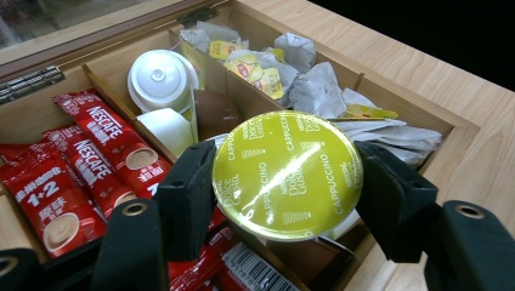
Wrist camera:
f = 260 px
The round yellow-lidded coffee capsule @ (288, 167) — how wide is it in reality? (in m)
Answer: 0.046 meters
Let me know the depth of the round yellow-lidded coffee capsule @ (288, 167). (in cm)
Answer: 8.0 centimeters
